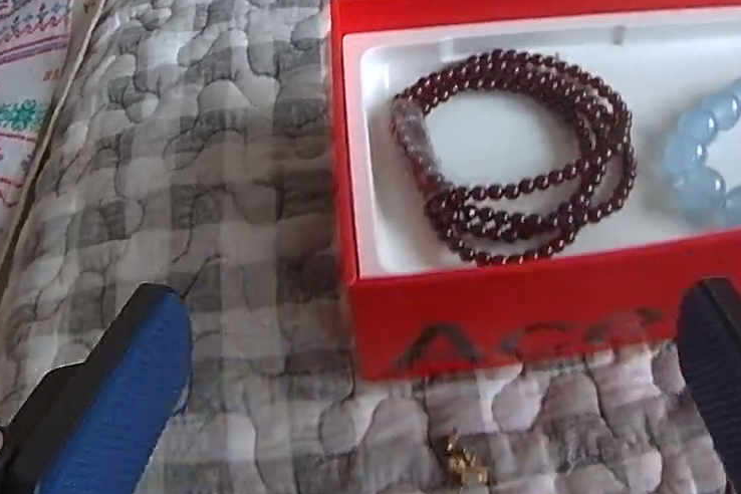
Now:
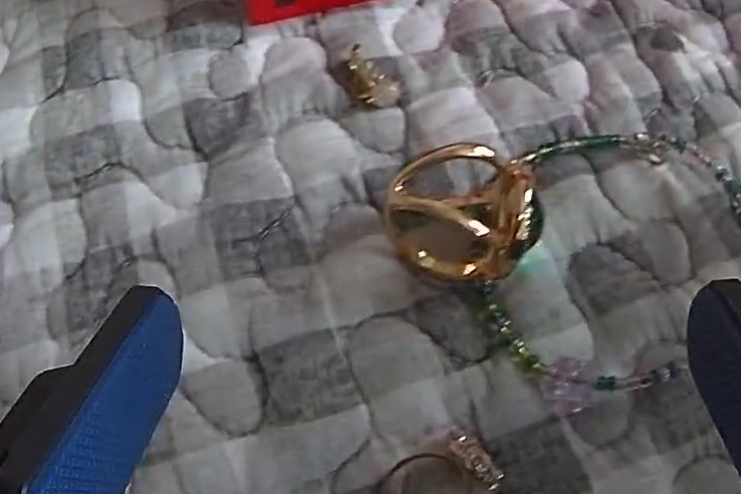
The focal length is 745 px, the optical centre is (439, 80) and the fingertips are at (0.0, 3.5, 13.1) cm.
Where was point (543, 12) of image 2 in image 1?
[635, 399]
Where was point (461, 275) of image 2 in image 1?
out of view
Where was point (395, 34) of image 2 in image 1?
[494, 407]
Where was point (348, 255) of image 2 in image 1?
out of view
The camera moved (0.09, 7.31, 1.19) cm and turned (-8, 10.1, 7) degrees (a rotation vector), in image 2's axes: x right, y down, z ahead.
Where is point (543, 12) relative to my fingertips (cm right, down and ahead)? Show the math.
Same point in image 1: (635, 399)
Lens distortion: too large to triangulate
Estimated depth ~ 19.2 cm
Right of the camera = (x - centre x) * depth / focal length = (543 - 439) * 19.2 / 745 = 2.7 cm
Down from the camera = (y - centre y) * depth / focal length = (12 - 80) * 19.2 / 745 = -1.8 cm
From the fingertips = (right, down, depth) - fingertips = (2.7, -1.8, 19.2) - (0.0, 3.5, 13.1) = (2.7, -5.3, 6.1) cm
Between the fingers? no
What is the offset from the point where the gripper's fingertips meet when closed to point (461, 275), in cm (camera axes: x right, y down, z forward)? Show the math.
Same point in image 1: out of view, so can't triangulate
Estimated depth ~ 14.0 cm
Right of the camera = (x - centre x) * depth / focal length = (461 - 439) * 14.0 / 745 = 0.4 cm
Down from the camera = (y - centre y) * depth / focal length = (275 - 80) * 14.0 / 745 = 3.7 cm
From the fingertips = (right, down, depth) - fingertips = (0.4, 3.7, 14.0) - (0.0, 3.5, 13.1) = (0.4, 0.2, 0.9) cm
Between the fingers? maybe
